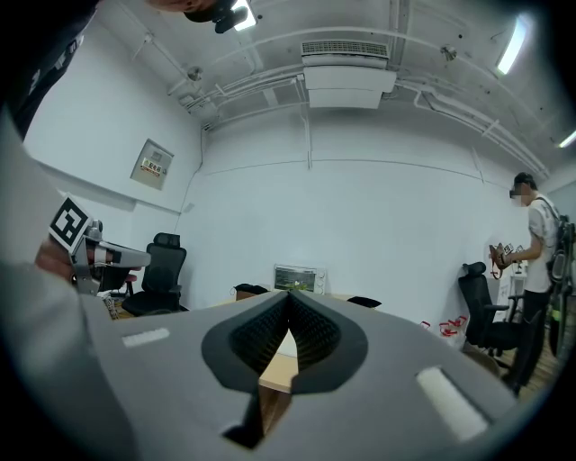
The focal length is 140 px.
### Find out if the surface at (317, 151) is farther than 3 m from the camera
no

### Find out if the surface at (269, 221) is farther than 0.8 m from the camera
yes

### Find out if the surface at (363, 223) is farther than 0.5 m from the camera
yes

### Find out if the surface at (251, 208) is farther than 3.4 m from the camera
no

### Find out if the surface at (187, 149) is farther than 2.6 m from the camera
no

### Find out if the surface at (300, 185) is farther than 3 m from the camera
no

